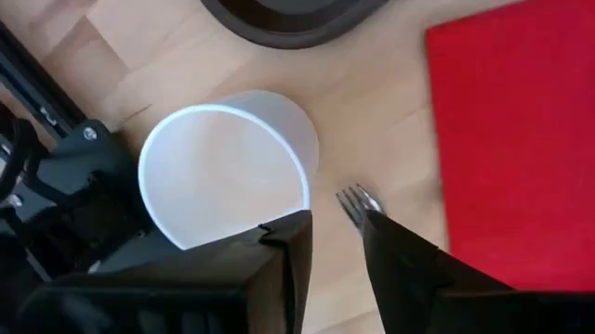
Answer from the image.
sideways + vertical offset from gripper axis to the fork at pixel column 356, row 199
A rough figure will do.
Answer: 3 centimeters to the right, then 5 centimeters down.
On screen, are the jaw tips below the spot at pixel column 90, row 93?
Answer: Yes.
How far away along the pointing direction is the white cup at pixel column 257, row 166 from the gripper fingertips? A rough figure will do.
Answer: 12 centimeters.
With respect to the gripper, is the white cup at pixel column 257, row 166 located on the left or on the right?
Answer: Left.
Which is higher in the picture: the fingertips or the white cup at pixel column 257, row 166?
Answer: The white cup at pixel column 257, row 166.
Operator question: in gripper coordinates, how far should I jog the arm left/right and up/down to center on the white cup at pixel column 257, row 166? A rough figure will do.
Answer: 4 centimeters to the left, then 2 centimeters down.
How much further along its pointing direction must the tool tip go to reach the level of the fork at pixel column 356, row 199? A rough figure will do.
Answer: 13 centimeters.
